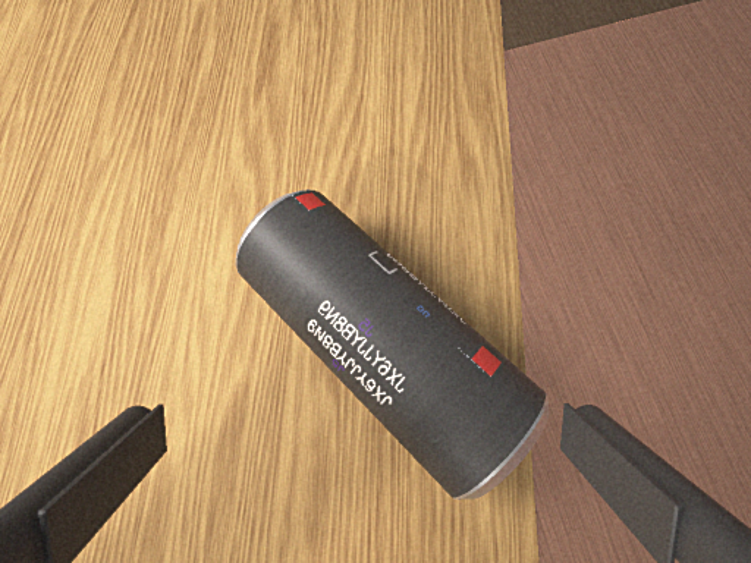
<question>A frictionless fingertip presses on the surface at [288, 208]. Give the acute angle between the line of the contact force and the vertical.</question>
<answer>Around 16°</answer>
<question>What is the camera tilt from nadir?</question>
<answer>Around 18°</answer>
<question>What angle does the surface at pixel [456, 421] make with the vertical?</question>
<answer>Around 75°</answer>
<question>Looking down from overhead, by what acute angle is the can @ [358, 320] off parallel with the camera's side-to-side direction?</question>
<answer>Around 45°</answer>
